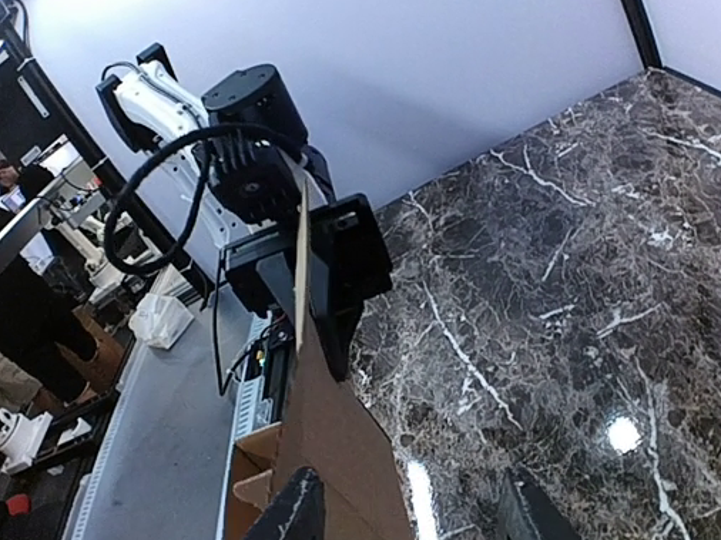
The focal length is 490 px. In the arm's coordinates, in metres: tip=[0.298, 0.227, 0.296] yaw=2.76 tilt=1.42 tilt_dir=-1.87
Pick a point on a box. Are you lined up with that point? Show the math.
Box: pixel (325, 455)
Spot straight below the gripper: below the picture
Gap right in the picture ≈ -0.073 m
Gap up in the picture ≈ 0.058 m
Picture right, in the arm's axes = (cos(yaw), sin(yaw)) = (cos(2.76), sin(2.76)) = (-0.928, 0.372)
Picture up, in the arm's axes = (-sin(yaw), cos(yaw)) = (-0.372, -0.928)
Move = gap right × picture right + gap up × picture up = -0.073 × (-0.928, 0.372) + 0.058 × (-0.372, -0.928) = (0.046, -0.081) m
New position = tip + move = (0.298, 0.227) + (0.046, -0.081) = (0.344, 0.146) m
Length of the move = √(0.046² + (-0.081)²) = 0.093 m
Lined up (within 0.02 m)? 0.093 ≥ 0.02, so no
